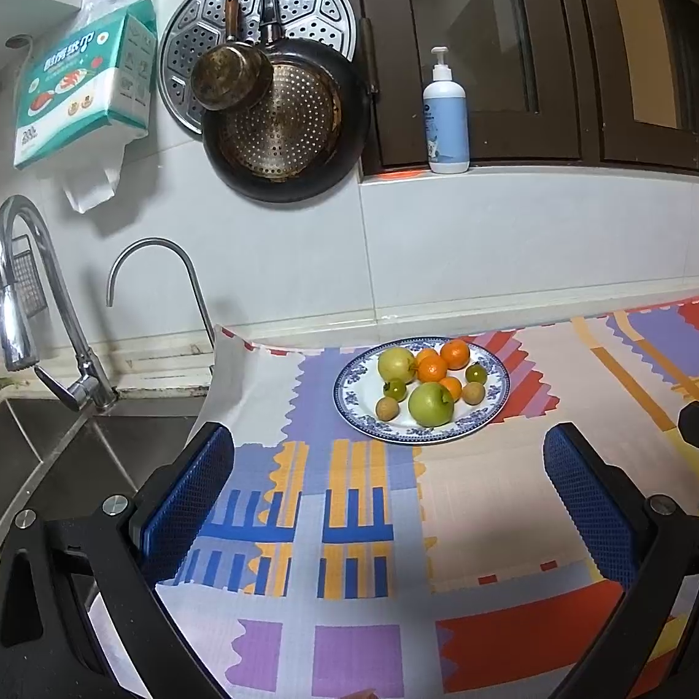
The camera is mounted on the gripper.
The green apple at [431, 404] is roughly 2 inches across.
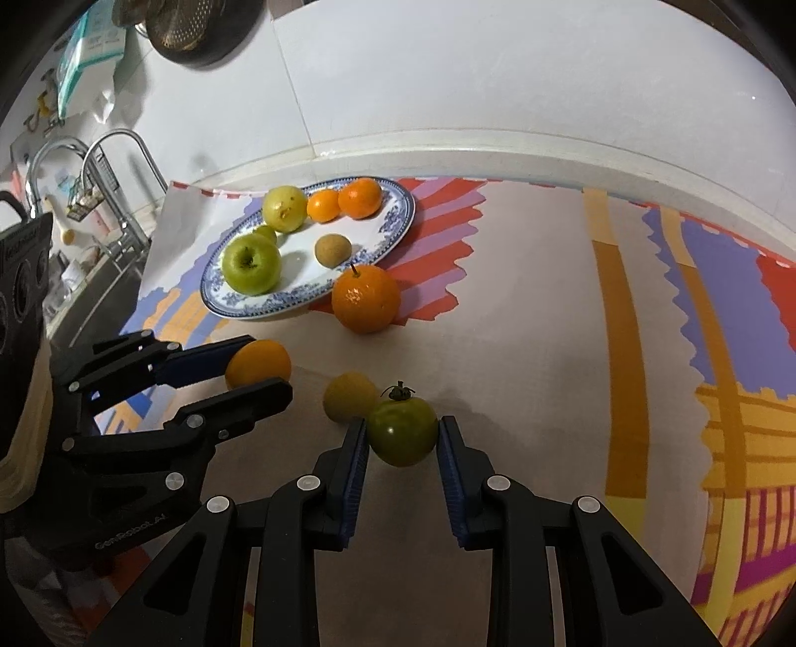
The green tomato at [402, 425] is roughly 1 inch across.
